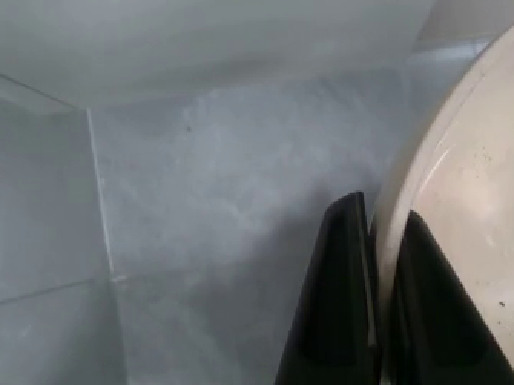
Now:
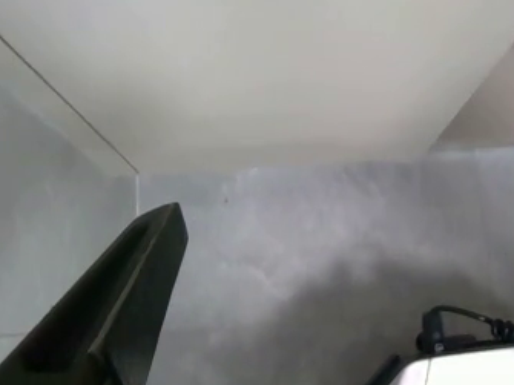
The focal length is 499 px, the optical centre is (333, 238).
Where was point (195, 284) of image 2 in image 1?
[164, 224]
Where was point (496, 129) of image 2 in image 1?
[493, 19]
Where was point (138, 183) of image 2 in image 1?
[91, 118]
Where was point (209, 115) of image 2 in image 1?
[102, 41]
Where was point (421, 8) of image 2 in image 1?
out of view
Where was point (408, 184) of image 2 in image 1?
[396, 93]
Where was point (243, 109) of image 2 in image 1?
[139, 30]
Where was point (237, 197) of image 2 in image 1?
[199, 123]
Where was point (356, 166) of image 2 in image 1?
[333, 76]
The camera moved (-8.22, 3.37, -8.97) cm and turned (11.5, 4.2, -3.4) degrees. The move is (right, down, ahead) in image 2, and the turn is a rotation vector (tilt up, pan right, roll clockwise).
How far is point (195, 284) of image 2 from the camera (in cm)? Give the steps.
Match in image 1: (164, 224)
Lens distortion: small
Without the rotation = (164, 224) rotated by (-11.5, -4.2, 3.4) degrees = (118, 314)
Parallax in x = 118 − 195 = -77 px
Pixels from centre = 118 − 333 = -215 px
Depth = (focal length × move right − pixels from centre × move ahead) / parallax = (499 × (-8.22) − (-215) × (-8.97)) / (-77) = (-4101.78 − 1928.55) / (-77) = -6030.33 / (-77) = 78.3 cm
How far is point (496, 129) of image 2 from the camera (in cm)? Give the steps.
Match in image 1: (493, 19)
Lens distortion: small
Without the rotation = (493, 19) rotated by (-11.5, -4.2, 3.4) degrees = (454, 141)
Parallax in x = 454 − 496 = -42 px
Pixels from centre = 454 − 333 = 121 px
Depth = (focal length × move right − pixels from centre × move ahead) / parallax = (499 × (-8.22) − 121 × (-8.97)) / (-42) = (-4101.78 − (-1085.37)) / (-42) = -3016.41 / (-42) = 71.8 cm
